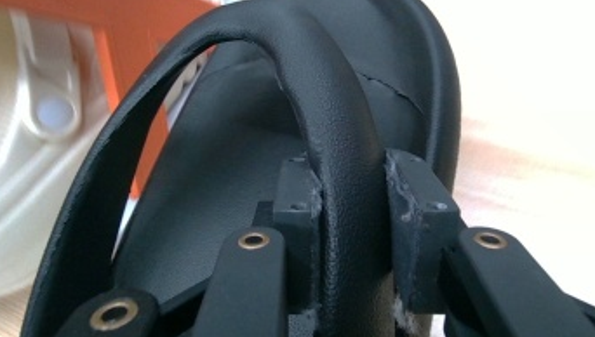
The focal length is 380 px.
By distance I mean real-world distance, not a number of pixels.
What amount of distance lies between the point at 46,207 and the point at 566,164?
0.832ft

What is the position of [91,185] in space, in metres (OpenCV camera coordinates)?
(-0.091, 0.007, 0.173)

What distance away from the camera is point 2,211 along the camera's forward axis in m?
0.18

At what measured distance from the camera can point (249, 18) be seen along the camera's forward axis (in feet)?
0.43

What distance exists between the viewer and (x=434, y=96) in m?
0.15

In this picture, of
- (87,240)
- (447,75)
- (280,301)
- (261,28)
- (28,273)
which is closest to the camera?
(280,301)

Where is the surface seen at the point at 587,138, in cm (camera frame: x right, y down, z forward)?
(14.5, -1.5, 18.0)

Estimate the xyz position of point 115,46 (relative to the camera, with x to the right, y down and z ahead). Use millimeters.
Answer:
(-84, -57, 178)

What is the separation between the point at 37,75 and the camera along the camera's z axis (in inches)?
6.80

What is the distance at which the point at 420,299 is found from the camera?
8.0cm

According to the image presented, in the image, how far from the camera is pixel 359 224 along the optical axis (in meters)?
0.09

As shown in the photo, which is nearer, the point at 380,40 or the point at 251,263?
the point at 251,263

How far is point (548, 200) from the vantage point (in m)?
0.17

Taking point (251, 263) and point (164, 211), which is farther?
point (164, 211)

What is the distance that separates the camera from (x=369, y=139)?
0.10 metres

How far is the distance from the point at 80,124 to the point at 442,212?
18.4 cm

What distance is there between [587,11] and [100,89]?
279mm

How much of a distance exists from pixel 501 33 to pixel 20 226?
0.28 metres

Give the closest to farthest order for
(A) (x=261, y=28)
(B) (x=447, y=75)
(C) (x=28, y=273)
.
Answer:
(A) (x=261, y=28) → (B) (x=447, y=75) → (C) (x=28, y=273)

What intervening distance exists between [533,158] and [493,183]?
0.02 meters

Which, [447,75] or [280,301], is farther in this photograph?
[447,75]

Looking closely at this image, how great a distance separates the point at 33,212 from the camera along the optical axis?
18.5 centimetres

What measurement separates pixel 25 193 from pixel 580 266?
251 millimetres
